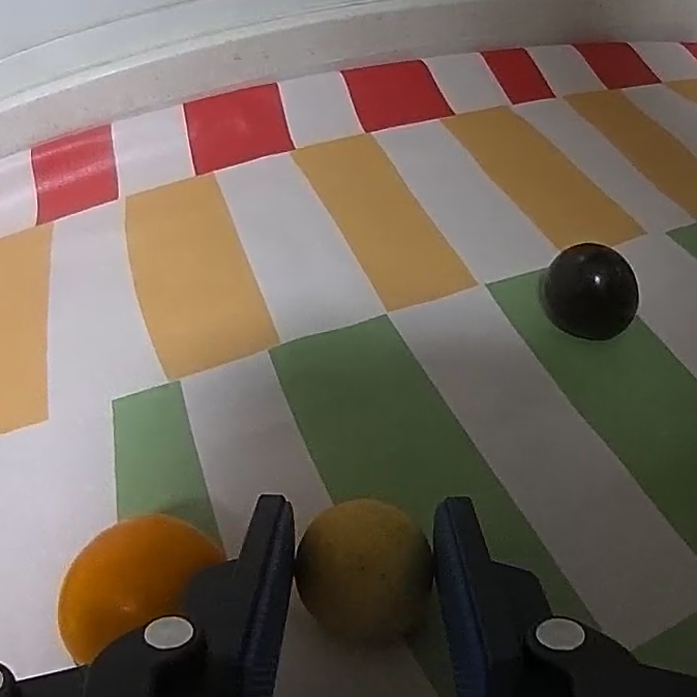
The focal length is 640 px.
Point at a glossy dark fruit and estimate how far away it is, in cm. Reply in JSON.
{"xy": [589, 290], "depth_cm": 16.6}
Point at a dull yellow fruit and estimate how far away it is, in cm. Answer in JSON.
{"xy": [364, 569], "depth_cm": 11.0}
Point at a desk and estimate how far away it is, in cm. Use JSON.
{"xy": [682, 395], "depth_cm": 16.2}
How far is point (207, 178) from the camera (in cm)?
24.6
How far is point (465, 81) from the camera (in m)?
0.284
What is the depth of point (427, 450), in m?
0.155
